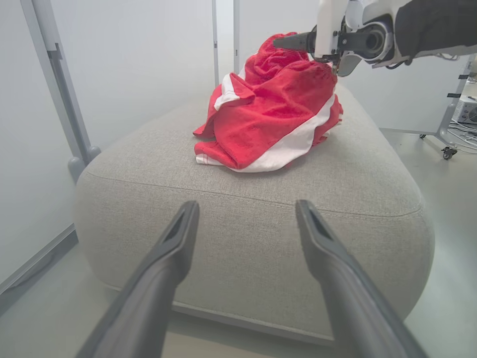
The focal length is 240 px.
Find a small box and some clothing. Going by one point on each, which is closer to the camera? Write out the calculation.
Small box: at (474, 110), depth ≈ 185.9 cm
Clothing: at (271, 114), depth ≈ 33.3 cm
Depths: 33.3 < 185.9
Answer: clothing
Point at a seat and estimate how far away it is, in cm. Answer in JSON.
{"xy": [370, 179], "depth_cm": 33.0}
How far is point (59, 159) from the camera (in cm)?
59.7
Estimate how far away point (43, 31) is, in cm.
50.8
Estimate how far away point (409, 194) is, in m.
0.325
